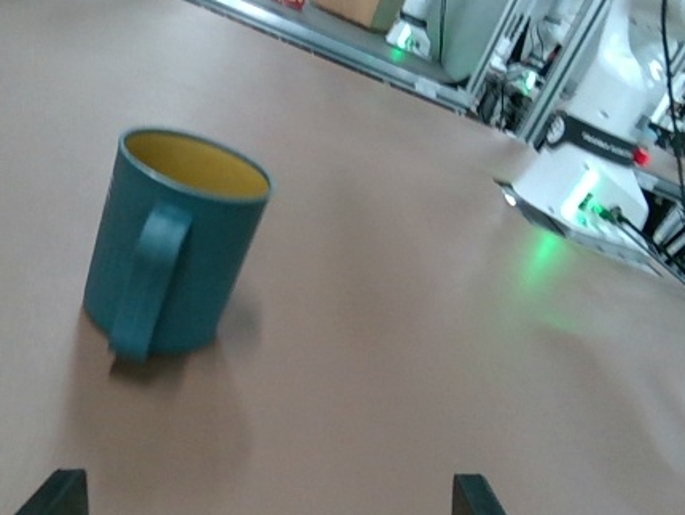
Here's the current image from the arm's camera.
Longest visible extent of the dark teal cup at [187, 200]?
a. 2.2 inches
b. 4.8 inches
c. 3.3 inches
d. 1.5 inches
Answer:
b
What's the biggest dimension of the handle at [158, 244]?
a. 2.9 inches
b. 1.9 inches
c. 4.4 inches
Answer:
a
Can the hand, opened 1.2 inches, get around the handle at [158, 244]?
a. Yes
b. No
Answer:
a
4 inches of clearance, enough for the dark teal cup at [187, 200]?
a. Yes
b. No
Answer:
a
